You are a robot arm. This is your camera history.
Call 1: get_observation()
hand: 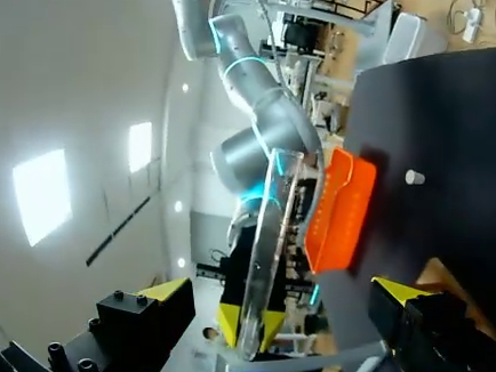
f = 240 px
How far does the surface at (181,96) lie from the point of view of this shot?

Around 421 cm

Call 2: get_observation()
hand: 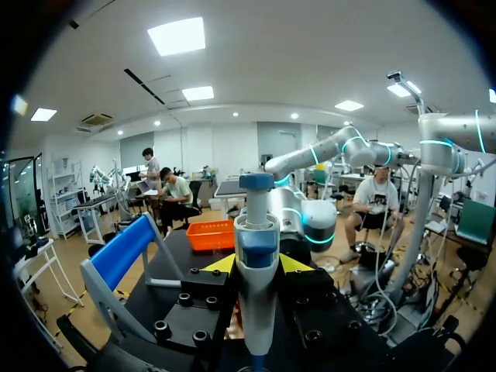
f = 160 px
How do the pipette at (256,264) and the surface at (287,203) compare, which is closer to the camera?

The pipette at (256,264)

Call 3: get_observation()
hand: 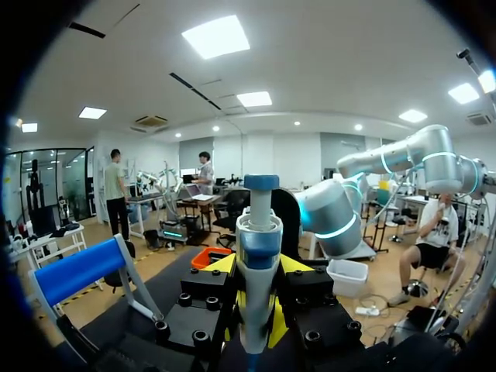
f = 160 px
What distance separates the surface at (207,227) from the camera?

Around 335 cm

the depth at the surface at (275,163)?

Around 527 cm

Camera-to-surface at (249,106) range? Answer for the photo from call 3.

Around 325 cm

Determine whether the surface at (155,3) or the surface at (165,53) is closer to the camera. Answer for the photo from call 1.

The surface at (155,3)

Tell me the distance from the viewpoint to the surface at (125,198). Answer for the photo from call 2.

Around 233 cm

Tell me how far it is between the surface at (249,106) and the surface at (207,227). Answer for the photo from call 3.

Around 276 cm

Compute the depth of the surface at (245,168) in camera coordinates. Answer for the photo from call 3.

Around 536 cm

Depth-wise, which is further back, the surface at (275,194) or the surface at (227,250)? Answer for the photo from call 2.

The surface at (227,250)

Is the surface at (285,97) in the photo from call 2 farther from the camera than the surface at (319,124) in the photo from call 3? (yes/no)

No

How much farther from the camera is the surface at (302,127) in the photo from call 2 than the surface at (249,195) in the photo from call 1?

528 cm

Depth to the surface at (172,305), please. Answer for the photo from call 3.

Around 39 cm

